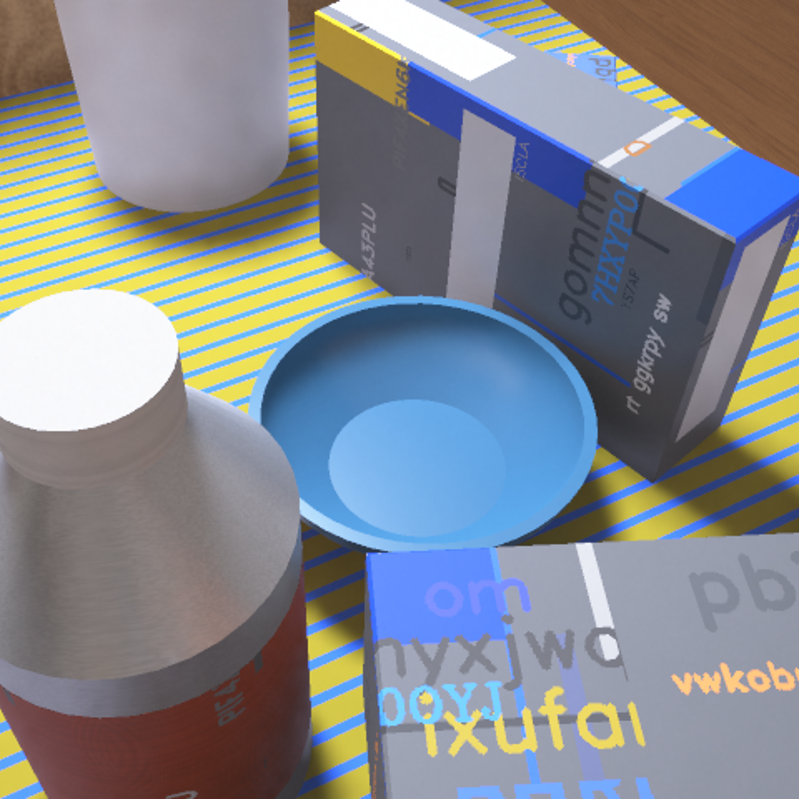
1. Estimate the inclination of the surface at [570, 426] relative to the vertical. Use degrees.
28
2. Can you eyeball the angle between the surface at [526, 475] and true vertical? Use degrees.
50
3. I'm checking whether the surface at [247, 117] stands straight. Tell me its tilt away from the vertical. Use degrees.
2
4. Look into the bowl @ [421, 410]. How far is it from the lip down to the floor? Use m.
0.023
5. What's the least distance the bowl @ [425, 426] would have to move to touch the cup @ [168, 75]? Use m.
0.100
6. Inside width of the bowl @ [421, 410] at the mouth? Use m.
0.087
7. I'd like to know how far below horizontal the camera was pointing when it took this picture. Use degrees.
47
